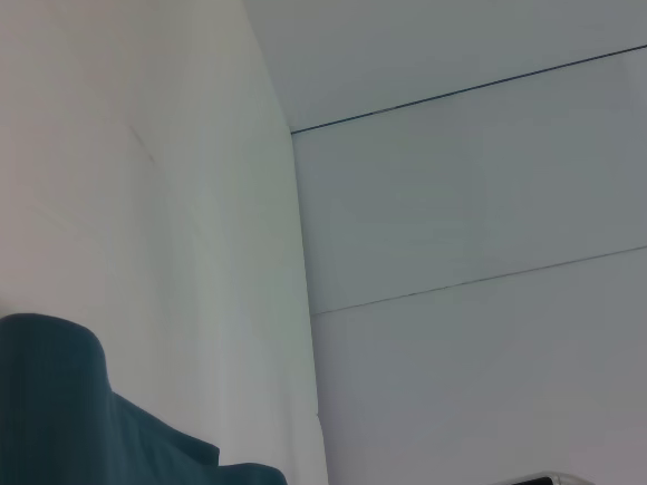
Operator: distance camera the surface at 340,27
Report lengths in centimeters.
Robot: 111.8 cm.
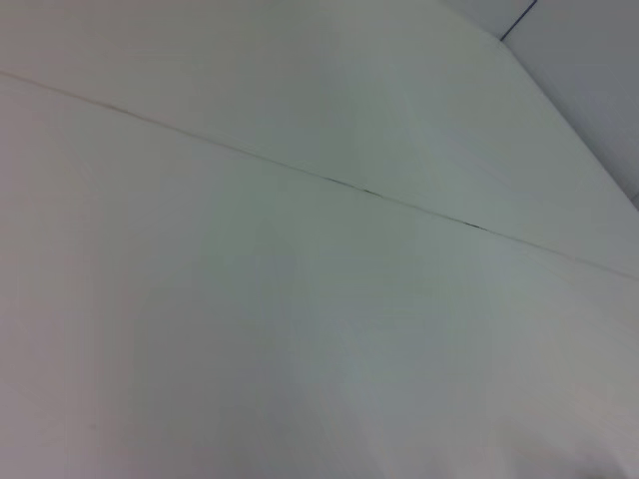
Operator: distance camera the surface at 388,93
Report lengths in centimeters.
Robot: 56.4 cm.
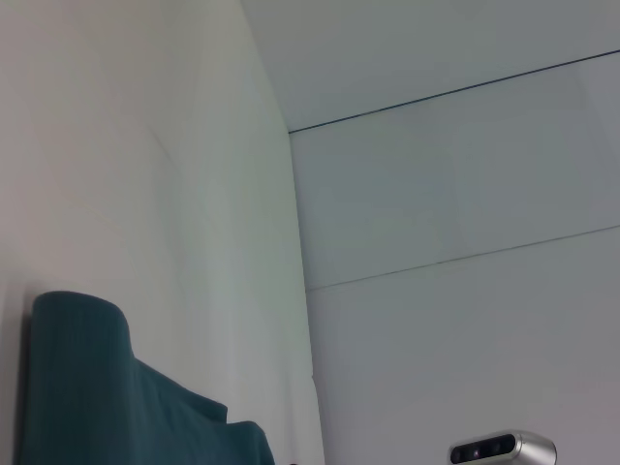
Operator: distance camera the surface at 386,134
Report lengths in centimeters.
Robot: 123.3 cm.
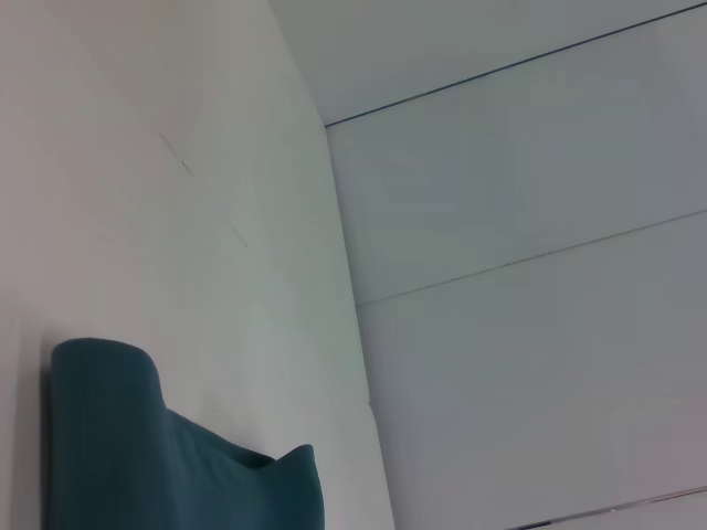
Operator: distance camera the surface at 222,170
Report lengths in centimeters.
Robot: 59.3 cm.
